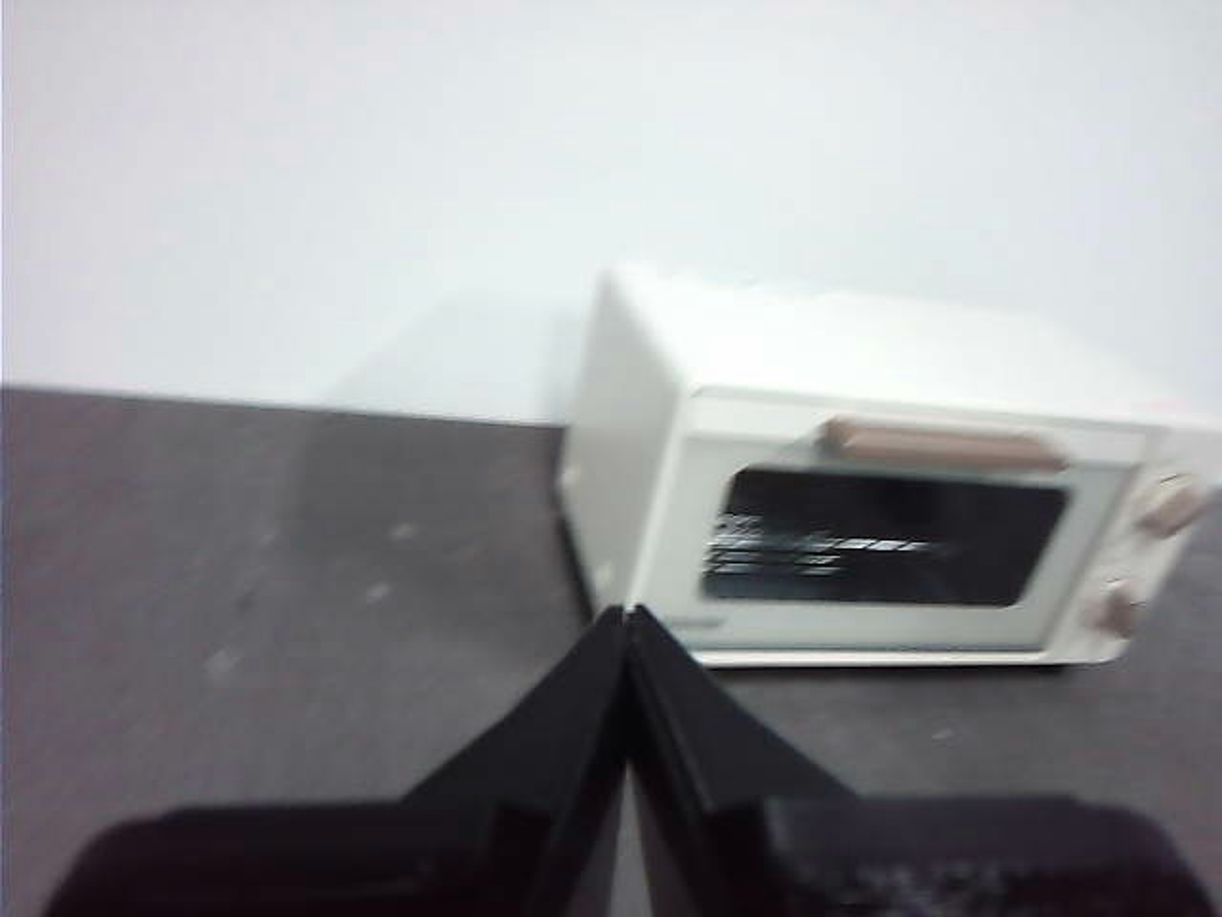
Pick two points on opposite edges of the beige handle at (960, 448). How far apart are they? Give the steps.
Real size ~ 13.4 cm
Edge pixels: (823, 436), (1066, 458)
Apparent size = sqrt((1066 - 823)**2 + (458 - 436)**2) = 244 px
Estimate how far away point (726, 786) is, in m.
0.080
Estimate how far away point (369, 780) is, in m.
0.426
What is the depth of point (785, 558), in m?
0.493
